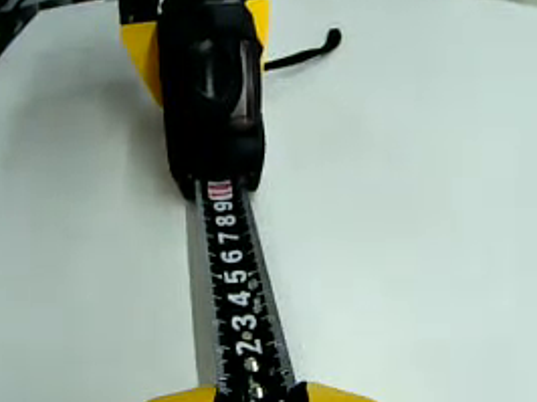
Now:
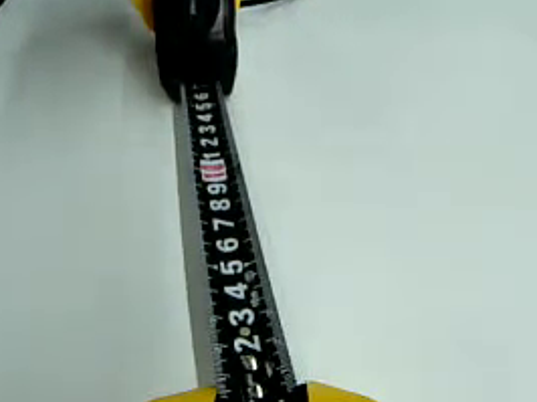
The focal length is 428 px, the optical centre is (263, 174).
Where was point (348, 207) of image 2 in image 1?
[397, 337]
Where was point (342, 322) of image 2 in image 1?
out of view
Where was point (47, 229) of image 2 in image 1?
[41, 359]
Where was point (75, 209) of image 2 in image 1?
[73, 335]
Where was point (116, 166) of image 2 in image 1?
[120, 280]
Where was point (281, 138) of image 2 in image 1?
[316, 244]
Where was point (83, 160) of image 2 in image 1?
[82, 269]
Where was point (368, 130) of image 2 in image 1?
[415, 230]
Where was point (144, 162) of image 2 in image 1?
[153, 276]
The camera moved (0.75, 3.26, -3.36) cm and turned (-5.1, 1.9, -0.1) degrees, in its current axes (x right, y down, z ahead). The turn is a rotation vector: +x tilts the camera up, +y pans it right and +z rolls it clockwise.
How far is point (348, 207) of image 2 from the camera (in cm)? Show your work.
Same point in image 1: (397, 337)
Lens distortion: too large to triangulate
Estimated depth ≈ 18.4 cm
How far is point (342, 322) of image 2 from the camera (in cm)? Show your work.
Same point in image 1: out of view, so can't triangulate
Estimated depth ≈ 14.4 cm
